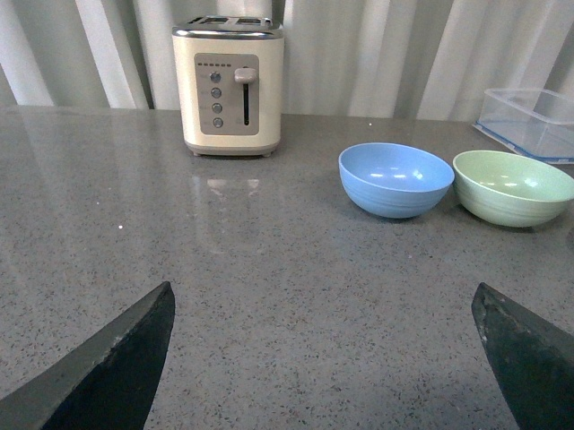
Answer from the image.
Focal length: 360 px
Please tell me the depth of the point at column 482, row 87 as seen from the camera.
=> Roughly 29.9 inches.
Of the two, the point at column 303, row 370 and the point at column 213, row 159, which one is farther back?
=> The point at column 213, row 159, I'd say.
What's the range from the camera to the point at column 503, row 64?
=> It's 29.3 inches away.
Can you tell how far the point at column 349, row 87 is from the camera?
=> The point at column 349, row 87 sits about 29.8 inches away.
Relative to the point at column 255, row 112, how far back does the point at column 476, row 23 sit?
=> Something like 6.7 inches.
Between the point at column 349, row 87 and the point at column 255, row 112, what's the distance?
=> Just about 13.0 inches.
